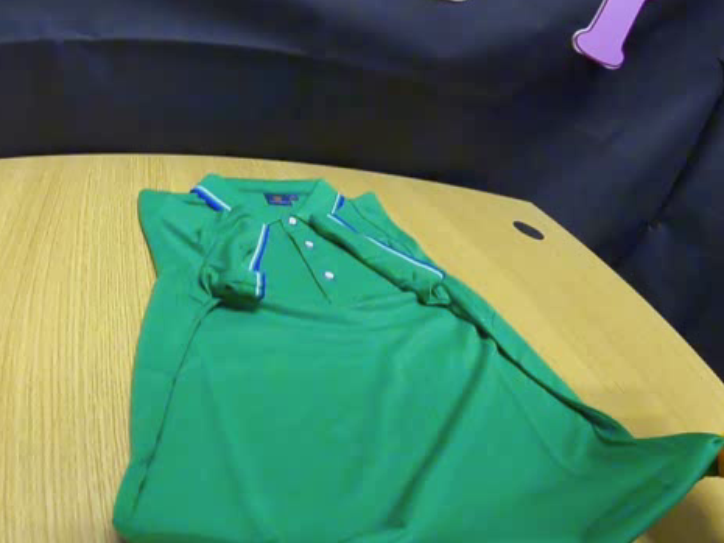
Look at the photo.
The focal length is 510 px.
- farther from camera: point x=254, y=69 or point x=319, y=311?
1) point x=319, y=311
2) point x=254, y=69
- 2
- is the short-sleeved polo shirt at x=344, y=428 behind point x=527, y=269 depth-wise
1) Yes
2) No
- 2
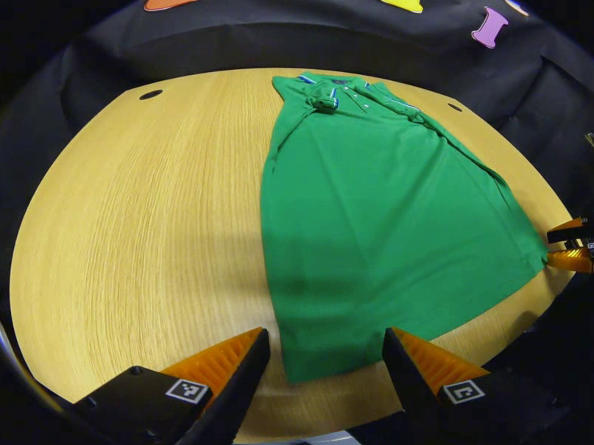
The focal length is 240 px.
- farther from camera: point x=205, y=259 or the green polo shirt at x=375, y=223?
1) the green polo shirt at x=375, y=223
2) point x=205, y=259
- 1
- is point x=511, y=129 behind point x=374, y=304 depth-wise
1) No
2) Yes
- 2
